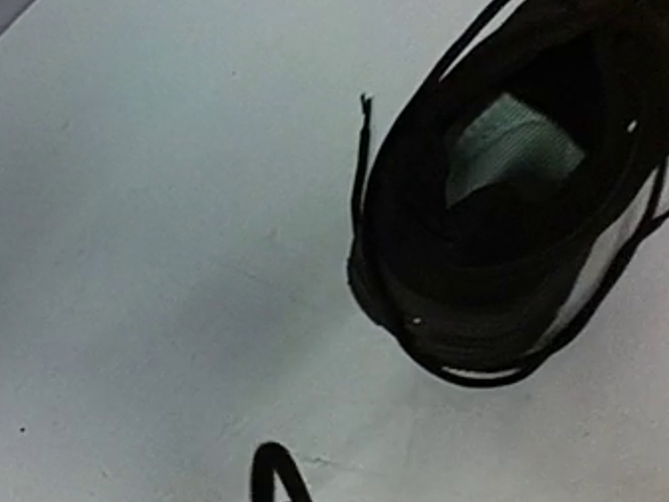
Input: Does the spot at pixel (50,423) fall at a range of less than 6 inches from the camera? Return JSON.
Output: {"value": false}
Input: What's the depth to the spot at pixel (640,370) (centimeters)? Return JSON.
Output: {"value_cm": 27.7}
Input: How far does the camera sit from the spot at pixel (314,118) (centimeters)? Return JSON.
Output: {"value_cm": 34.7}
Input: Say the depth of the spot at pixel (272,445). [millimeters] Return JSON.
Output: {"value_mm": 299}
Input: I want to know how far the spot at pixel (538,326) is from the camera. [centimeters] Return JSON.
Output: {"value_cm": 27.1}
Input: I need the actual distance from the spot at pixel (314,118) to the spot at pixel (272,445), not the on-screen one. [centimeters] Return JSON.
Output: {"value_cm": 16.4}
